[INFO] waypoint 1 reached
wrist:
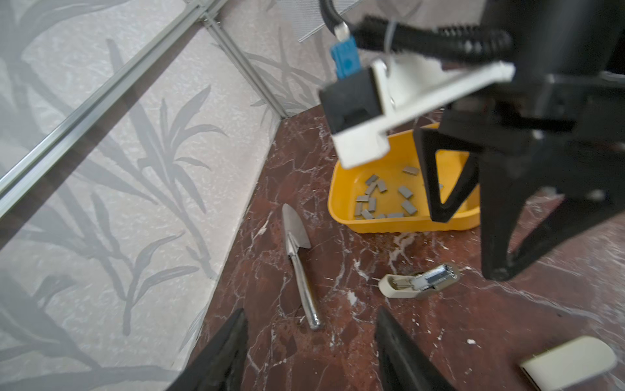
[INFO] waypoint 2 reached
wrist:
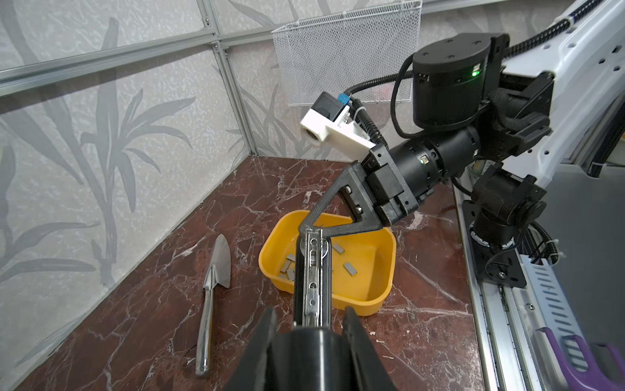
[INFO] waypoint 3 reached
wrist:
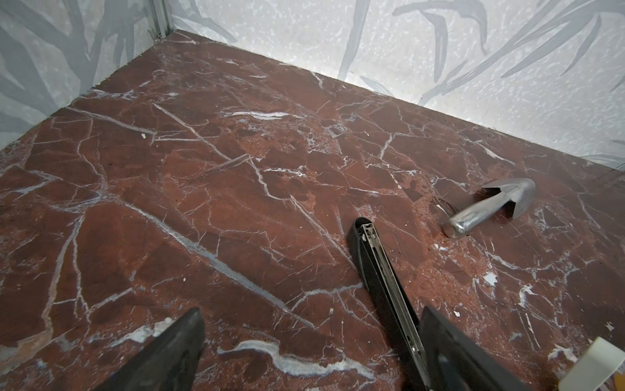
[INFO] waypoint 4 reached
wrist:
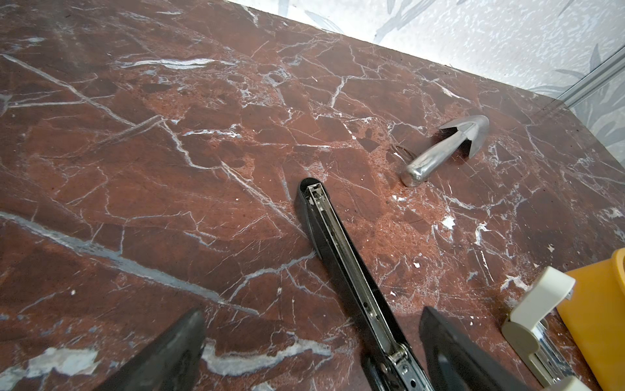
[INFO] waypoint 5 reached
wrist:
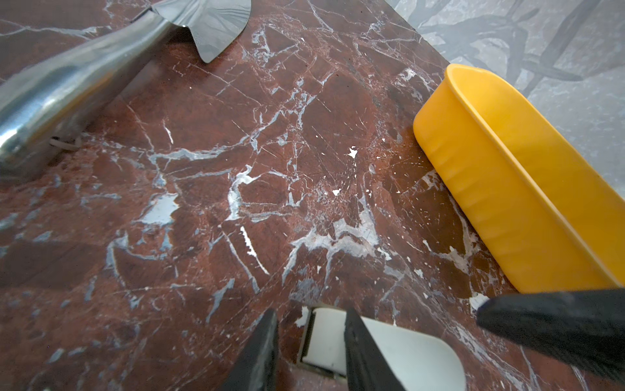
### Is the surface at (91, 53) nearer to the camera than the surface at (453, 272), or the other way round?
The surface at (91, 53).

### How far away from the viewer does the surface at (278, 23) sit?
10.6 inches.

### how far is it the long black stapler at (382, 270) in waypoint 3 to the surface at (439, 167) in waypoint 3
9.9 inches.

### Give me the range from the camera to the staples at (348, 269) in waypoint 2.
17.2 inches.

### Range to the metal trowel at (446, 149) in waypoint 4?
11.0 inches.

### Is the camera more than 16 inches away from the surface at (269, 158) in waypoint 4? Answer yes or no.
No.

